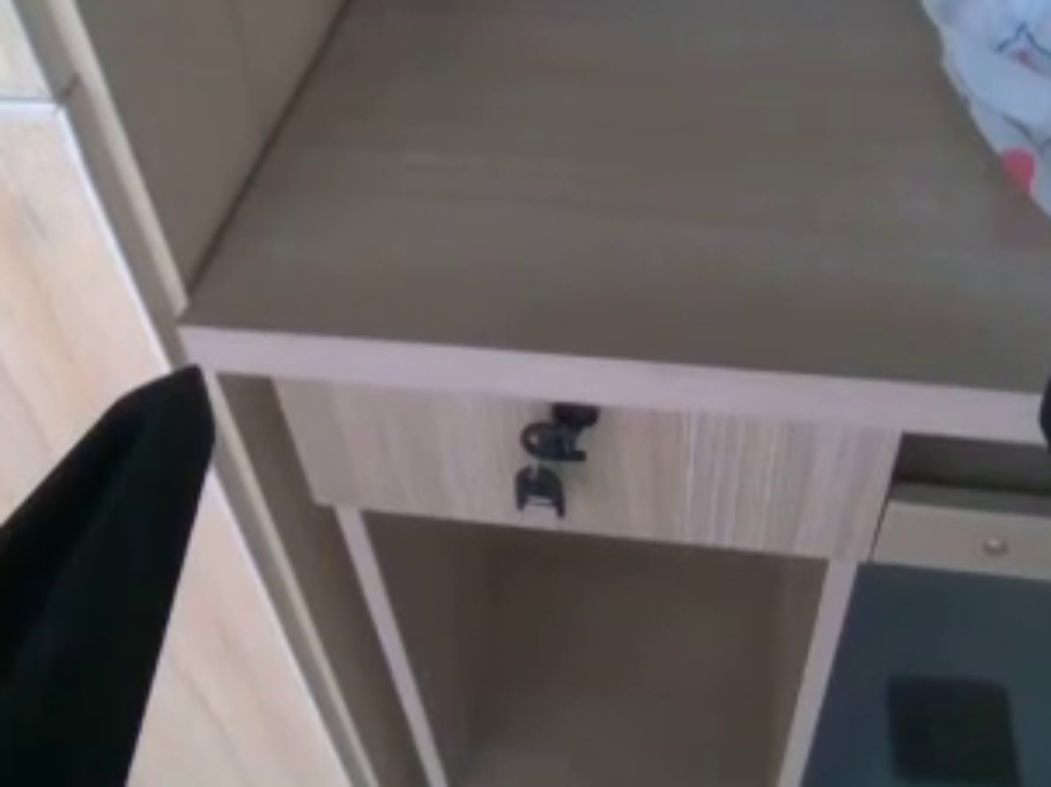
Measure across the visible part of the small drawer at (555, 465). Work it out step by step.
True span: about 28.4 cm
Edge pixels: (294, 440), (881, 497)
Span in the image = sqrt((881 - 294)^2 + (497 - 440)^2) = 590 px
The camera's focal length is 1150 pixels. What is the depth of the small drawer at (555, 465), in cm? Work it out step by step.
Depth = focal length * true span / span in the image = 1150 * 28.4 / 590 = 55.4 cm
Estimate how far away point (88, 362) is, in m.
0.530
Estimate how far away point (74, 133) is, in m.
0.430
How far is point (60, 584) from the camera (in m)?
0.096
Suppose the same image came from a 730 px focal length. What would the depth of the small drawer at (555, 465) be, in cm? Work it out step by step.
Depth = focal length * true span / span in the image = 730 * 28.4 / 590 = 35.1 cm
